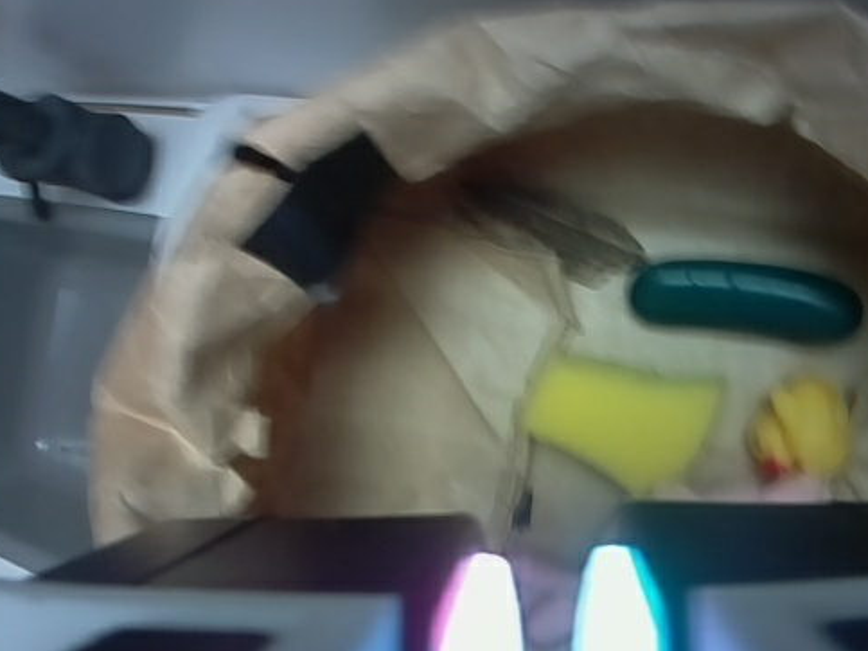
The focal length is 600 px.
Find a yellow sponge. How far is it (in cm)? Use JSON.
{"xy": [622, 419], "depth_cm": 21.0}
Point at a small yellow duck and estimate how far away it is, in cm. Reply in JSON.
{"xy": [802, 430], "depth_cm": 18.2}
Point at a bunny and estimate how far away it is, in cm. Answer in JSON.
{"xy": [547, 596], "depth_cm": 21.4}
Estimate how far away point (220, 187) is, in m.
0.13
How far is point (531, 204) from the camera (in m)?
0.20
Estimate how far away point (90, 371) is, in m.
0.28
